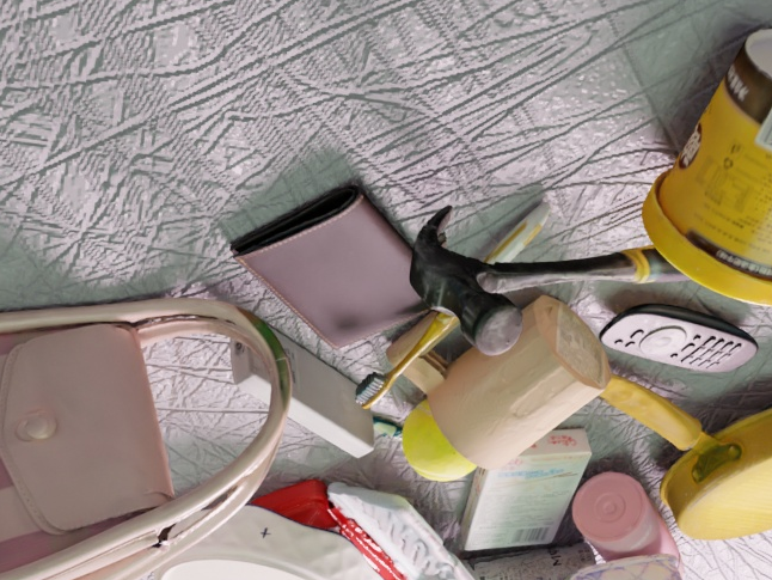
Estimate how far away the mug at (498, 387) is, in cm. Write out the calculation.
Opposite edges: (411, 465), (591, 330)
Physical span ~ 15.8 cm
Span in pixels = sqrt((591 - 411)**2 + (465 - 330)**2) = 225 px
Focal length ~ 1100 px
Distance = focal length * physical span / span in pixels = 1100 * 15.8 / 225 = 77.2 cm
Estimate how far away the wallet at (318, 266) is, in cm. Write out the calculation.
Opposite edges: (279, 298), (404, 235)
Physical span ~ 9.0 cm
Span in pixels = sqrt((404 - 279)**2 + (298 - 235)**2) = 140 px
Distance = focal length * physical span / span in pixels = 1100 * 9.0 / 140 = 70.7 cm
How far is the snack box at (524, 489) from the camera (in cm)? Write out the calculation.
Opposite edges: (459, 549), (586, 430)
Physical span ~ 15.1 cm
Span in pixels = sqrt((586 - 459)**2 + (549 - 430)**2) = 174 px
Distance = focal length * physical span / span in pixels = 1100 * 15.1 / 174 = 95.5 cm
